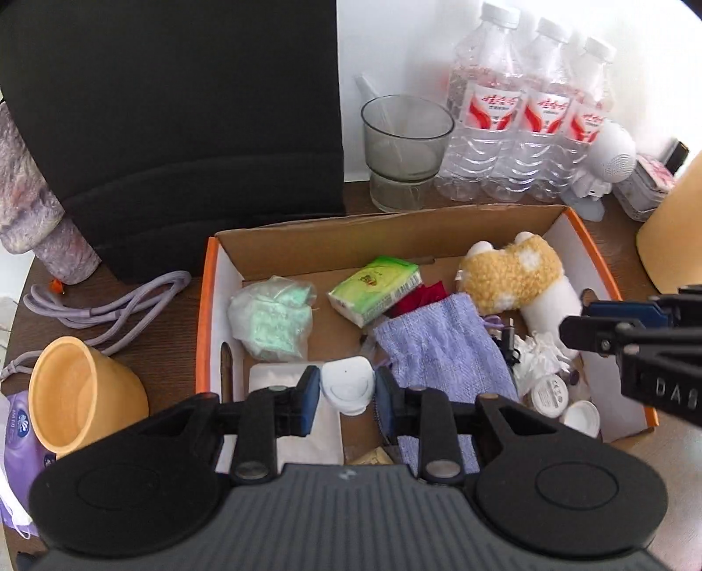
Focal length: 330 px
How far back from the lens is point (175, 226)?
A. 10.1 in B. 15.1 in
A
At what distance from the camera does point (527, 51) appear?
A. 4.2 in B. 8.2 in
B
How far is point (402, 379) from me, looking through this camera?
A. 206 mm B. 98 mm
A
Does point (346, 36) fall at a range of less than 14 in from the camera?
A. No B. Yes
B
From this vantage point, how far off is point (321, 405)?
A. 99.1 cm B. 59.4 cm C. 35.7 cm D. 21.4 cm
D
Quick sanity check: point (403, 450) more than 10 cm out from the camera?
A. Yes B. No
A
